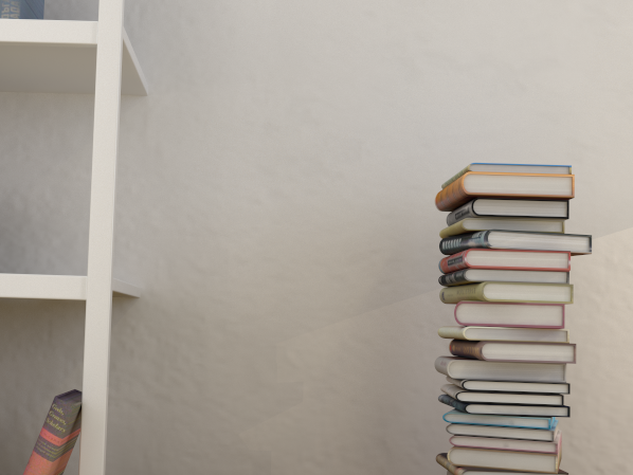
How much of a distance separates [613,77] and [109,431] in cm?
140

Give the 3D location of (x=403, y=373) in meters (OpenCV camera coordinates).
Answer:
(0.19, 0.31, 2.12)

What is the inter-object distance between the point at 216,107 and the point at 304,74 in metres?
0.22

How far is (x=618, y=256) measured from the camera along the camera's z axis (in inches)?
86.0

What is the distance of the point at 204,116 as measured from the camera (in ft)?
7.04

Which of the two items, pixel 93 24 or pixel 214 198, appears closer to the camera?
pixel 93 24

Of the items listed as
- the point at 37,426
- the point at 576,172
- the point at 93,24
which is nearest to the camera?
the point at 93,24

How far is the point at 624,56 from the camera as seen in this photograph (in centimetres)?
223

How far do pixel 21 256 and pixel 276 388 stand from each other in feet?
2.14

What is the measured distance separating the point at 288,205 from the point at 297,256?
0.12 m

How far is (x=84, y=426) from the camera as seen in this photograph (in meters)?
1.62

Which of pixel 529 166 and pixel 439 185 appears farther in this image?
pixel 439 185

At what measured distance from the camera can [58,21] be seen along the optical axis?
1681mm

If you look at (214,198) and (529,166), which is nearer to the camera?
(529,166)

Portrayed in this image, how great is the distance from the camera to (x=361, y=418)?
6.91 feet

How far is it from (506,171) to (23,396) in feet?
3.78

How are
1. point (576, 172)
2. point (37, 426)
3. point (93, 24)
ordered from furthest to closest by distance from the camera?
point (576, 172) → point (37, 426) → point (93, 24)

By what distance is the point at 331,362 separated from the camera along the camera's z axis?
2.11m

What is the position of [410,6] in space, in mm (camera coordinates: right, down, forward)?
(214, -532, 2204)

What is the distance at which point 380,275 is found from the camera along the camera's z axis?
214 cm

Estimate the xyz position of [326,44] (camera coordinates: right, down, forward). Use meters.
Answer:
(0.02, -0.44, 2.18)

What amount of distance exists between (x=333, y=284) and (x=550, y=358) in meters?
0.59

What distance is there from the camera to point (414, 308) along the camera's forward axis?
214 centimetres
